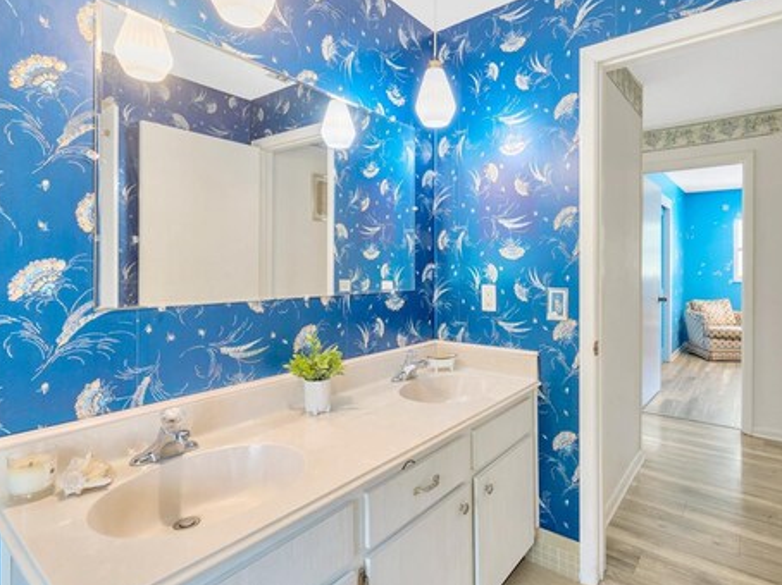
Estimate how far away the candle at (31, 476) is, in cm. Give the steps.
Opposite edges: (6, 476), (55, 476)
True span ≈ 10.1 cm
Span in pixels = 55 − 6 = 49 px
Focal length ≈ 440 px
Distance = focal length × true span ÷ span in pixels = 440 × 10.1 ÷ 49 = 90.7 cm
